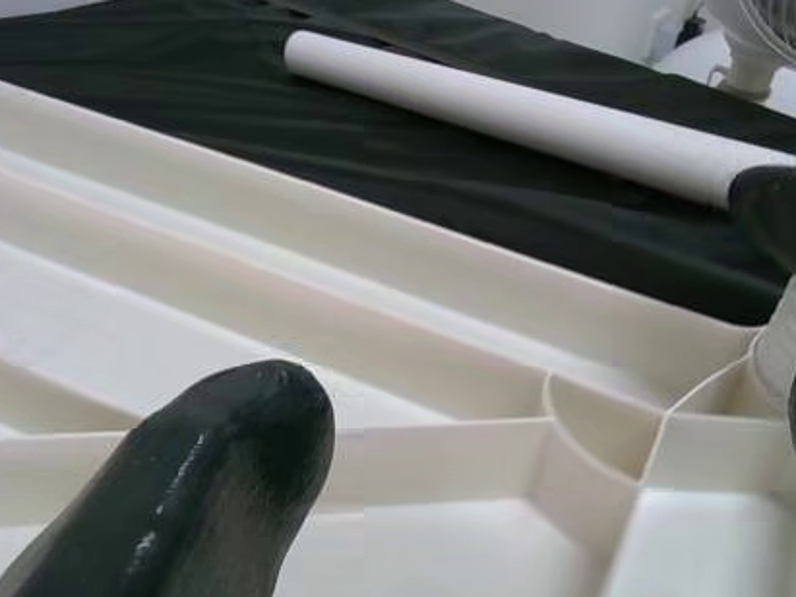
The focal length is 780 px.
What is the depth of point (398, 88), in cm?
41.6
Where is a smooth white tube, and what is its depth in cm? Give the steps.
Position in the image: (674, 159)
Endpoints: (529, 146), (543, 92)
Apparent size = sqrt((543 - 529)**2 + (146 - 92)**2) = 56 px
Physical size ~ 2.9 cm
Distance from the camera = focal length * physical size / apparent size = 780 * 2.9 / 56 = 40.4 cm
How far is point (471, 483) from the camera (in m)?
0.203
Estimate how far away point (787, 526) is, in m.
0.193
